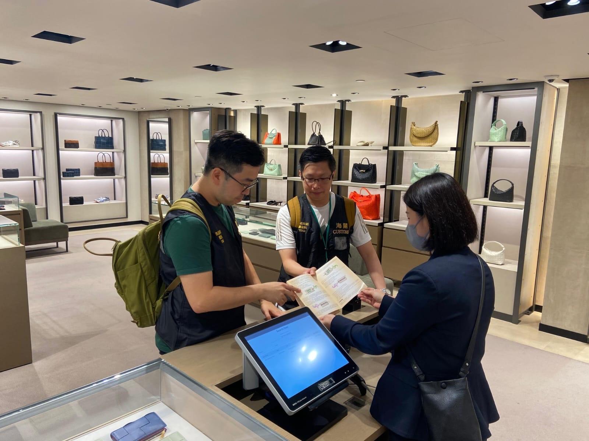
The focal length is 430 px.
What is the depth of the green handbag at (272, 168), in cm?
717.2
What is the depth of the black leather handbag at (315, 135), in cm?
636.3
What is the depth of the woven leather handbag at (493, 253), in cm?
473.4
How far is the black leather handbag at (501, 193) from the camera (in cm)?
465.0
